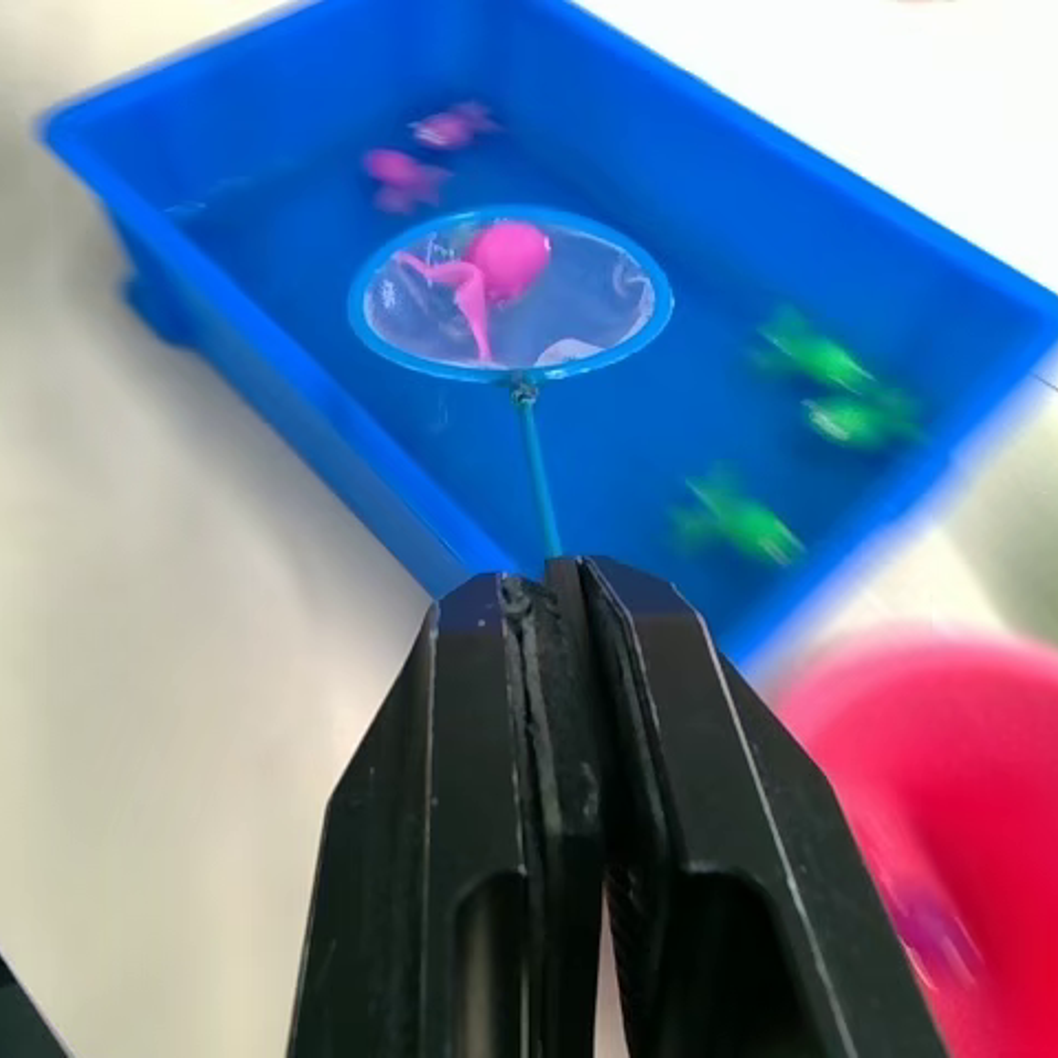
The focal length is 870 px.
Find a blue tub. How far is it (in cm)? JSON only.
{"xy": [164, 137], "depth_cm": 30.6}
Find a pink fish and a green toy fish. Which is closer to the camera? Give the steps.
Pink fish: at (408, 181), depth ≈ 35.4 cm
Green toy fish: at (726, 516), depth ≈ 27.8 cm
Compare the depths: 27.8 < 35.4
Answer: green toy fish
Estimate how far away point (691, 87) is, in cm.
30.7
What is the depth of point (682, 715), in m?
0.064
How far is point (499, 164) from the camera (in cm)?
37.0
